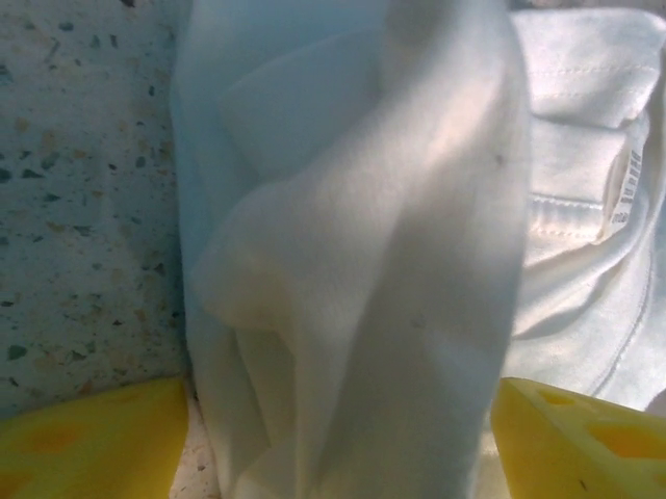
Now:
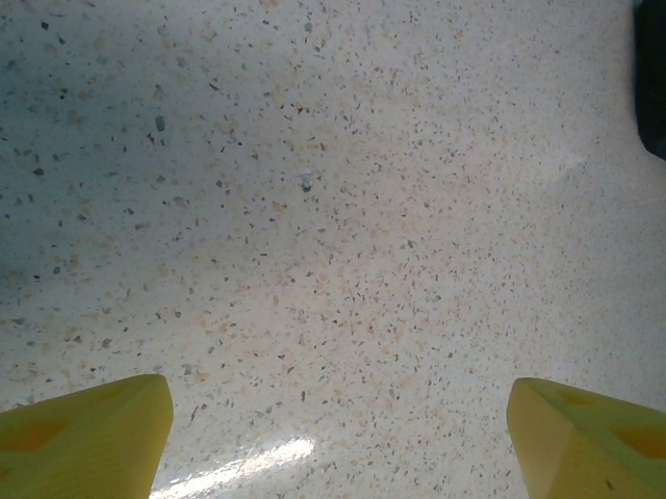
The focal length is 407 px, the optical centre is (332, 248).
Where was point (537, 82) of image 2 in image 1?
out of view
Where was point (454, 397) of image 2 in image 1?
hidden
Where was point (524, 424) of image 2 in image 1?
on the gripper
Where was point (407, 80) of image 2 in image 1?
out of view
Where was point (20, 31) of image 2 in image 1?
out of view
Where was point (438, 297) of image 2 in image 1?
hidden
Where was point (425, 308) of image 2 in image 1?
hidden
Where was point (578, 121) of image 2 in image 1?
out of view
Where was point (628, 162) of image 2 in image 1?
out of view
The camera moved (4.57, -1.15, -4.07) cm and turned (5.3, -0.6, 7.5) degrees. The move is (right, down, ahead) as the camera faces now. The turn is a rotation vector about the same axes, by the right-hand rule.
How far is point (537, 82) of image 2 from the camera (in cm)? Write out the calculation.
Same point in image 1: out of view, so can't triangulate
Depth ≈ 31.0 cm
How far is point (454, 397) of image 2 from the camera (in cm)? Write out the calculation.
Same point in image 1: hidden, so can't triangulate
Depth ≈ 24.0 cm
